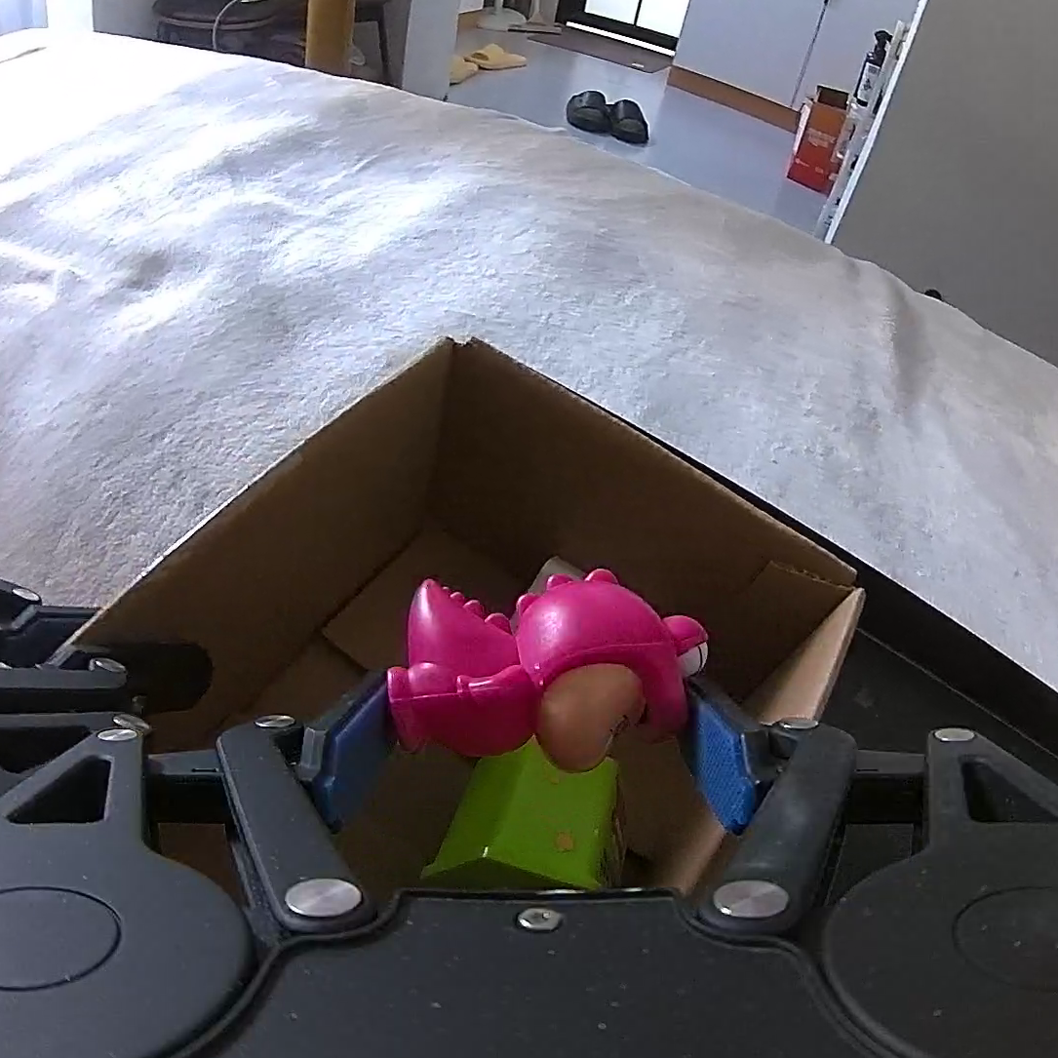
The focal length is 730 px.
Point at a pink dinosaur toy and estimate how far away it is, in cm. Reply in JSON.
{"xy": [586, 661], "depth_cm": 12.2}
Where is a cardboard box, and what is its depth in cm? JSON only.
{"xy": [472, 472], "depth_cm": 26.0}
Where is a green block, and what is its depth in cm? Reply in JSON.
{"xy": [531, 824], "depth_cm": 17.8}
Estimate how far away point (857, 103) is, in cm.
152.6
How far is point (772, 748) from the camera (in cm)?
9.4
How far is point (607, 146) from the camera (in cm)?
181.8
